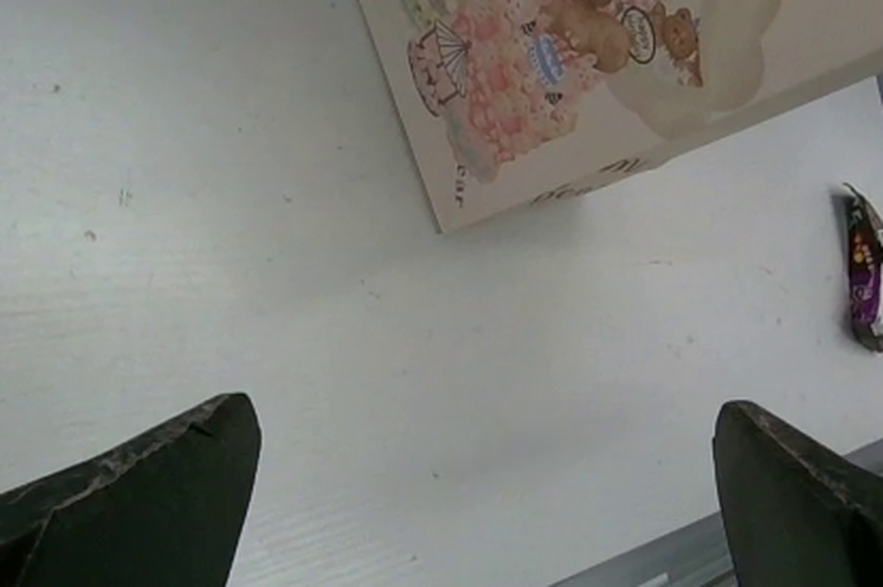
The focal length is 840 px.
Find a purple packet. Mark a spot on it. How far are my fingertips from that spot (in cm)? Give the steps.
Where the fingertips would meet: at (482, 417), depth ≈ 14.9 cm
Purple packet: at (871, 245), depth ≈ 63.1 cm
Forward = object depth - fingertip depth = 63.1 - 14.9 = 48.2 cm
Right of the fingertips ≈ 27.8 cm
Down from the fingertips ≈ -7.5 cm
Straight-line distance = sqrt(forward^2 + right^2 + down^2) = sqrt(48.2^2 + 27.8^2 + (-7.5)^2) = 56.1 cm
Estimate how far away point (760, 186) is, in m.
0.590
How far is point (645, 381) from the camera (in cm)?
48.6
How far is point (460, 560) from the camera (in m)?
0.388
